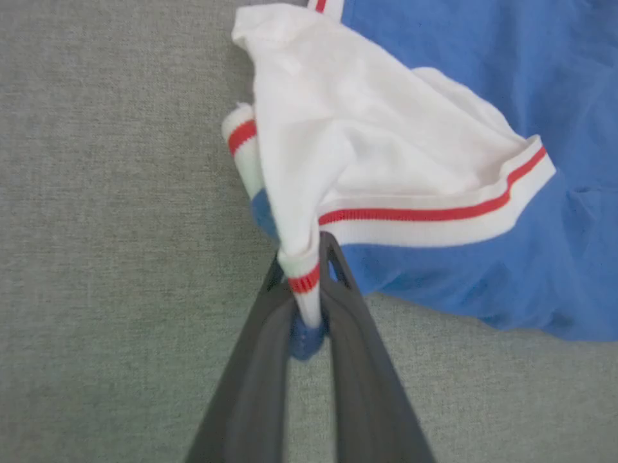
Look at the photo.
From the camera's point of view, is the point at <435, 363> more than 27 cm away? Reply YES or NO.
NO

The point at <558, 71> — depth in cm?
18.4

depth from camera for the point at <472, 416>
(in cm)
14.6

